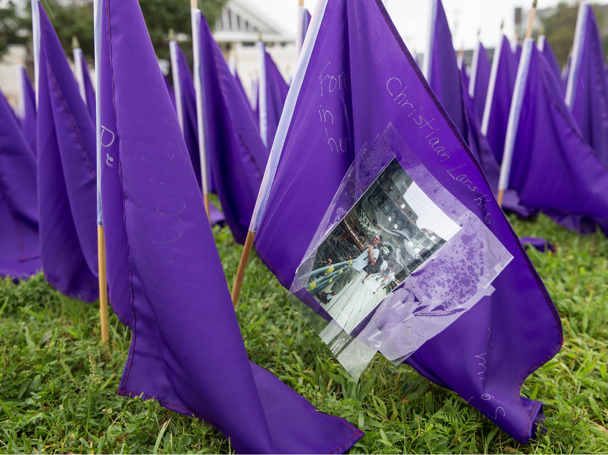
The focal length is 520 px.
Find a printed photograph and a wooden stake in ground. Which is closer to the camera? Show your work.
Printed photograph: at (377, 247), depth ~ 46.7 cm
Wooden stake in ground: at (102, 284), depth ~ 59.3 cm
Depths: 46.7 < 59.3
Closer to the camera: printed photograph
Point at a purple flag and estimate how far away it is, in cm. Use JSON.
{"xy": [65, 173], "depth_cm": 65.3}
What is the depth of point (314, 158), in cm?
47.7
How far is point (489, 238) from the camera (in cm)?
46.6
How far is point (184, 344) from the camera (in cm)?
43.4
